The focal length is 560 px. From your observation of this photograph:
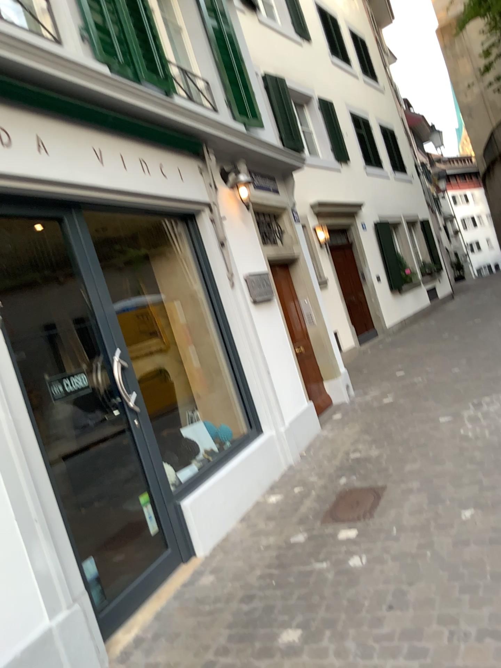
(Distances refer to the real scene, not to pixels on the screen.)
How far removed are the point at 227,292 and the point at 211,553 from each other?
2.20 meters

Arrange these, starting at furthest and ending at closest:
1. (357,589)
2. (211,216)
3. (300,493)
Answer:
(211,216) > (300,493) > (357,589)

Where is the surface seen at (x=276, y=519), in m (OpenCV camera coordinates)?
(0.17, 1.27, 3.78)

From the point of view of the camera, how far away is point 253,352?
4.92m

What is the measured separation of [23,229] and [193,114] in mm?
1636

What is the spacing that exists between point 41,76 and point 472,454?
359 centimetres

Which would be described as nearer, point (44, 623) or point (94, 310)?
point (44, 623)

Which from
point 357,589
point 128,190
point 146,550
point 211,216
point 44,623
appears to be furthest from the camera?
point 211,216

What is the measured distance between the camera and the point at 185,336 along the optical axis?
4.95 m

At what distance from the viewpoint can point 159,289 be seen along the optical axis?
497 centimetres

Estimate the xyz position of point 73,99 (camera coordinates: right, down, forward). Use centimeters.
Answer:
(-108, -141, 335)

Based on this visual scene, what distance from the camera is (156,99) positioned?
408 centimetres

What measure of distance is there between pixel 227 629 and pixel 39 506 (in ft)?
3.45

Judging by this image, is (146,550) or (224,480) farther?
(224,480)

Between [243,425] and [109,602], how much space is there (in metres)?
2.15

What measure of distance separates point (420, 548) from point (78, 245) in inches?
102

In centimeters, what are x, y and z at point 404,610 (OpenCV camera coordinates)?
(66, 119, 238)

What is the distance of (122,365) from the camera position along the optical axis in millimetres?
3498

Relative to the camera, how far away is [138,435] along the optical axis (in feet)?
11.5

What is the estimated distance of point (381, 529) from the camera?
3.18 metres

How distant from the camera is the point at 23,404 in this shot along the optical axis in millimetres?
2629

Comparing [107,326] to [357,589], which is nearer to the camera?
[357,589]

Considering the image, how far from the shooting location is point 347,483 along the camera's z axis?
4.06 meters
